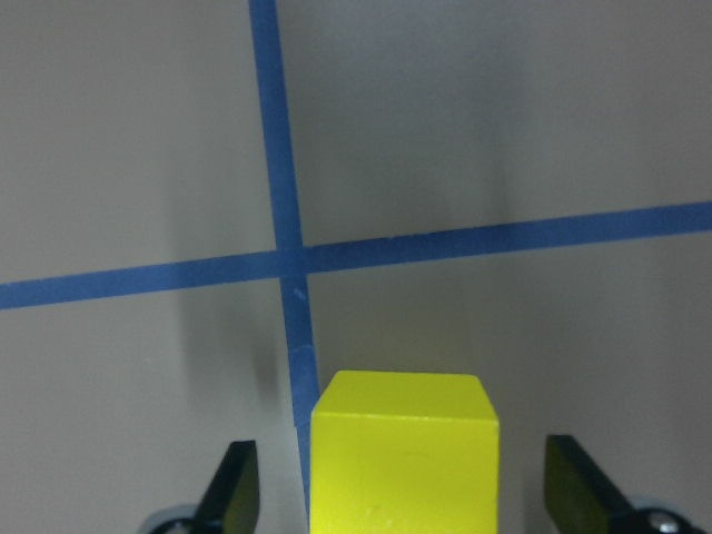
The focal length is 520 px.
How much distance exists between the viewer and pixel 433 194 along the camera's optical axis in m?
0.18

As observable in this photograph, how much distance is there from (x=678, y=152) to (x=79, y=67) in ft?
0.71

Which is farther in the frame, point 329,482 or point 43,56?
point 43,56

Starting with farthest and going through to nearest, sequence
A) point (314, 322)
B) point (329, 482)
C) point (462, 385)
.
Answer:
point (314, 322)
point (462, 385)
point (329, 482)

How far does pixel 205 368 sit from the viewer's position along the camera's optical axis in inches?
7.53

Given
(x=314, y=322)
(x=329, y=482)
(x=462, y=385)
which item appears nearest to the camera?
(x=329, y=482)

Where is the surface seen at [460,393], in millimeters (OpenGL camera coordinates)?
(31, -38, -158)

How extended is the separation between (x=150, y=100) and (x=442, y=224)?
116 millimetres

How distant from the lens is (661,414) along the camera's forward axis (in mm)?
176

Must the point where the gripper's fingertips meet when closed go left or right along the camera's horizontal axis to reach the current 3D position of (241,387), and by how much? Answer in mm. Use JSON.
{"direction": "left", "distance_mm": 56}

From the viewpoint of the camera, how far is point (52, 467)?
0.647 feet

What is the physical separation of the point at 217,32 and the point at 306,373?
128 millimetres

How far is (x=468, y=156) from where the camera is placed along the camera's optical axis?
7.08 inches

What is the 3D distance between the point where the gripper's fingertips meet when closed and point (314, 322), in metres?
0.06

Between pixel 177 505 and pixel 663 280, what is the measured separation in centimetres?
19.1

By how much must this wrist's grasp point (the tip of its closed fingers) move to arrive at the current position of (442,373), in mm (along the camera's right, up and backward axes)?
(17, 21, -22)

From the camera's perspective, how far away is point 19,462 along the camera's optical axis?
0.650 ft

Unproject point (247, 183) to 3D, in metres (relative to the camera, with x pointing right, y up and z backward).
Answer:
(-0.040, 0.031, -0.187)

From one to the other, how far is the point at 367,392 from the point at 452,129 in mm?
94

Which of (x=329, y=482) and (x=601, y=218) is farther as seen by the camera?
(x=601, y=218)

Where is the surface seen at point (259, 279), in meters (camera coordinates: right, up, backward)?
(-0.036, -0.004, -0.188)

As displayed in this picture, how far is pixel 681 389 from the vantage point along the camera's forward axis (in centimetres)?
17.5

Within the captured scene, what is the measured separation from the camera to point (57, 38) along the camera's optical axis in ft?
0.63

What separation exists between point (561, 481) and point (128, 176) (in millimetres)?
173

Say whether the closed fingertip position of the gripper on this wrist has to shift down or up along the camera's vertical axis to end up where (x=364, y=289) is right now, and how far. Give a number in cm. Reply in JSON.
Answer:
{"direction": "up", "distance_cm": 5.0}

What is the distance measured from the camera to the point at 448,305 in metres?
0.18

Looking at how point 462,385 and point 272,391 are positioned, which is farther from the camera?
point 272,391
